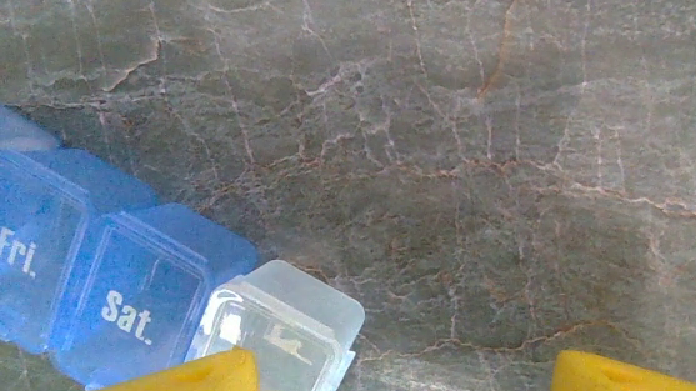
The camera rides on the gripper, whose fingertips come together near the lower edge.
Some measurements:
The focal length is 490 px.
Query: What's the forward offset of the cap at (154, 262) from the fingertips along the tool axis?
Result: 1.1 cm
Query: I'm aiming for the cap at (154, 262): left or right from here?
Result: left
